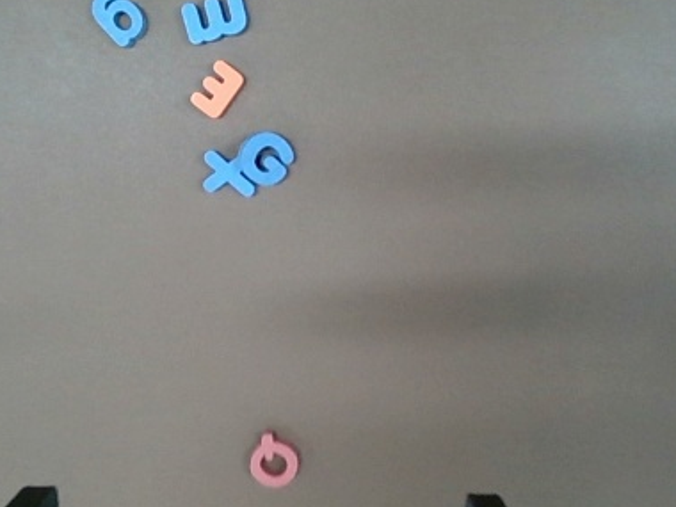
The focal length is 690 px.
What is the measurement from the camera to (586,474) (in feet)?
1.29

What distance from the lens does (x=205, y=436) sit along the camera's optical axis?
1.228ft

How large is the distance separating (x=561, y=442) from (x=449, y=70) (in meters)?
0.21

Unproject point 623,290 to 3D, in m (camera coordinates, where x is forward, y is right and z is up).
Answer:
(0.371, 0.151, -0.020)

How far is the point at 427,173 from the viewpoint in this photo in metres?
0.35

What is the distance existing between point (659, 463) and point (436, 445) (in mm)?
127

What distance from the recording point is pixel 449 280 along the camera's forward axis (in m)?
0.36

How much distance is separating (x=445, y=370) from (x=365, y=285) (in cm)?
6.5

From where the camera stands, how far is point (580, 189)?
1.172ft

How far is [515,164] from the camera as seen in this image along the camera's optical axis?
35.3 cm

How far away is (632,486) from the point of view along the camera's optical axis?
0.40 metres

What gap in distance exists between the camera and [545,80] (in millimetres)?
345

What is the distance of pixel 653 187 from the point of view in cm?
35.9

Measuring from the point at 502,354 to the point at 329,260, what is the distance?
10.7 cm

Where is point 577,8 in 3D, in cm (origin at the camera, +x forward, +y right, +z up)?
(34.0, 11.5, 11.9)

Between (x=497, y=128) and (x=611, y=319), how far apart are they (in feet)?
0.40

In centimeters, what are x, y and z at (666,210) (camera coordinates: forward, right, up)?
(36.3, 16.9, 2.2)

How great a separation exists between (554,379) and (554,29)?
7.18 inches
